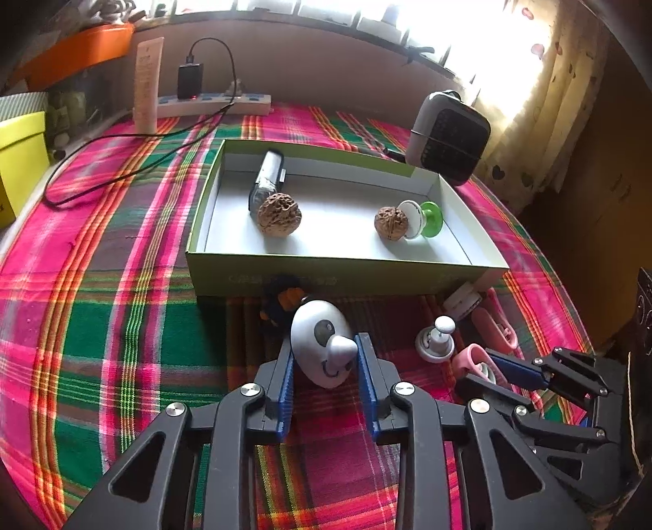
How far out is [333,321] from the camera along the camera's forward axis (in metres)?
0.113

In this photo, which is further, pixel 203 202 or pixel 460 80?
pixel 460 80

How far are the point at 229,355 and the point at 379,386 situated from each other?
0.078 m

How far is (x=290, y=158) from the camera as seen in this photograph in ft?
0.714

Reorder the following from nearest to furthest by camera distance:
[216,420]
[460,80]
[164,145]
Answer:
[216,420] → [164,145] → [460,80]

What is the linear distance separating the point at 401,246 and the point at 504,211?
33.4cm

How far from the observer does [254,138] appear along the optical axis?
27.6cm

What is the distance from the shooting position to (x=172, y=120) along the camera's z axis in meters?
0.289

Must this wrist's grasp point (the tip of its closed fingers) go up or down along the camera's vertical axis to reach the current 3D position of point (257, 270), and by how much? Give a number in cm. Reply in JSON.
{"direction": "up", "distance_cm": 3.8}

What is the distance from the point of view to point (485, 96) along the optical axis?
0.478 meters

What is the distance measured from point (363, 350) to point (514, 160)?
86.5cm

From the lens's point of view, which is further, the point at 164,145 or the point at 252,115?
the point at 252,115

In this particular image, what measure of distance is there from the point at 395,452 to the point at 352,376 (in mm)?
50

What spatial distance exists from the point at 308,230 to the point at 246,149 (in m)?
0.102

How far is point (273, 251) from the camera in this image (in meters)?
0.165

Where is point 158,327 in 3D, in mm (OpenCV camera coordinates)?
(-92, 27, 115)

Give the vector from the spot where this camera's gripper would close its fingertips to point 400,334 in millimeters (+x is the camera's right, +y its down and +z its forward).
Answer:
(48, 1, 22)

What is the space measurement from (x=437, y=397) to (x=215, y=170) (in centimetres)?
22.2

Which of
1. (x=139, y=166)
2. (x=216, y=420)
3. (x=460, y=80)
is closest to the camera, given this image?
(x=216, y=420)

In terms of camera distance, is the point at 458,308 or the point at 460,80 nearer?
the point at 458,308

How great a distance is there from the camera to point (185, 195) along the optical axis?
0.183 m

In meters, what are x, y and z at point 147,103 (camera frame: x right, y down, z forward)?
(-0.233, -0.227, 0.205)

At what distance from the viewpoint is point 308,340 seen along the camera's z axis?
102mm

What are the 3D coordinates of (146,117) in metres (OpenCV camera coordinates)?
(-0.239, -0.214, 0.219)

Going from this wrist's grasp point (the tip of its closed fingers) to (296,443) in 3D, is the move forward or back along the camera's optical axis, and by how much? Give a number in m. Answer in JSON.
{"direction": "back", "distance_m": 0.032}

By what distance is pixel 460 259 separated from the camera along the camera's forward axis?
0.720ft

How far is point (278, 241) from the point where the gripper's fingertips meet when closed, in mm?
80
